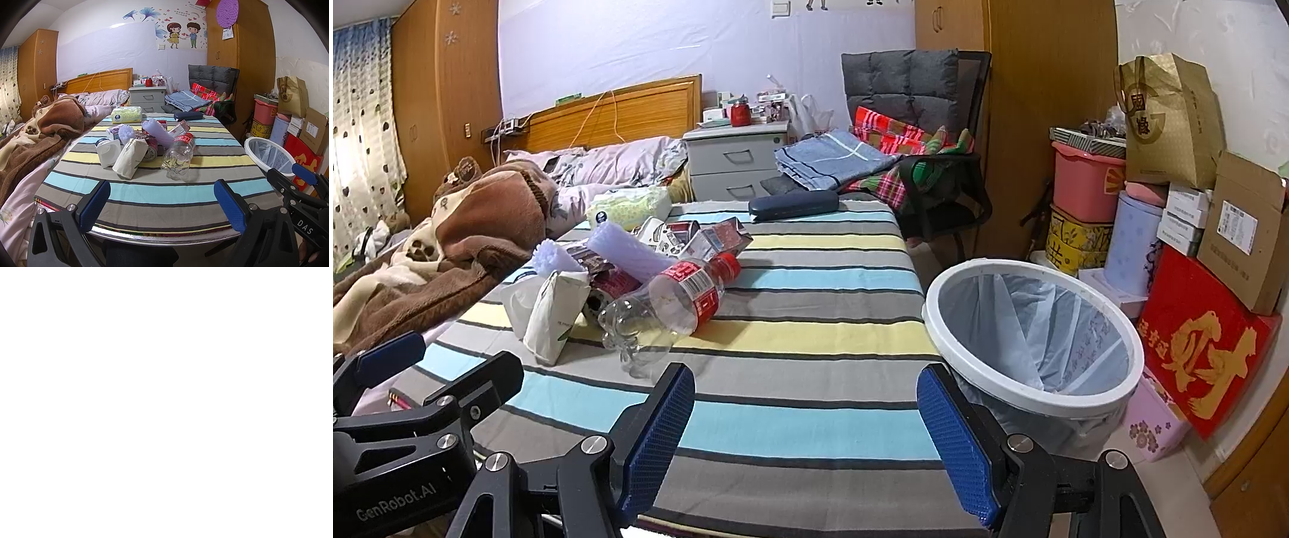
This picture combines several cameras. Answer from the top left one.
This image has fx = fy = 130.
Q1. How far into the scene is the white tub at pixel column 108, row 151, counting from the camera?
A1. about 27.2cm

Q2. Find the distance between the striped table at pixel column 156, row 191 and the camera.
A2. about 22.5cm

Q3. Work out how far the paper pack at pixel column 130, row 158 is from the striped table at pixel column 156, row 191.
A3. about 8.1cm

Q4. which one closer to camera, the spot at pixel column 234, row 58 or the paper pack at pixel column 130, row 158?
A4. the paper pack at pixel column 130, row 158

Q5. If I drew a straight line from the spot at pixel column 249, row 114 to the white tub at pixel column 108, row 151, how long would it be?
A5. about 126.1cm

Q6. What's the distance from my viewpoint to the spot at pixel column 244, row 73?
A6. about 80.0cm

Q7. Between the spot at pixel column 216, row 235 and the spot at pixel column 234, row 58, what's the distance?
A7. about 121.5cm

